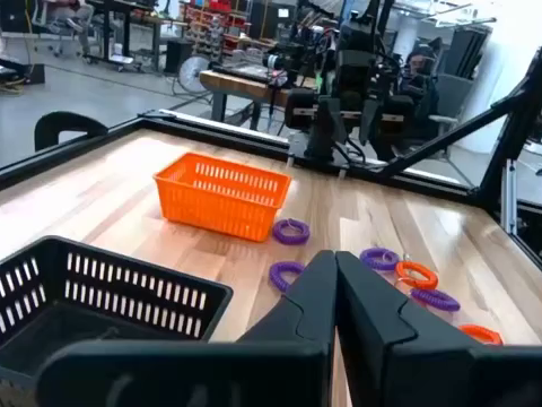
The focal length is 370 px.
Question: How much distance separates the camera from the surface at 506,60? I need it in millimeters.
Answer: 3003 mm

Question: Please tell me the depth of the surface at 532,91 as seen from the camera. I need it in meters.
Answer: 0.635 m

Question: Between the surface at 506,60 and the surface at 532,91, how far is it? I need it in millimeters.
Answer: 3028 mm

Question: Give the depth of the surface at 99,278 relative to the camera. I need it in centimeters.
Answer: 30.0 cm

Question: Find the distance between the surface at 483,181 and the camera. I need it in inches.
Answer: 28.6 in

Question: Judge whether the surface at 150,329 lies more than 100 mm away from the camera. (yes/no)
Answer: yes

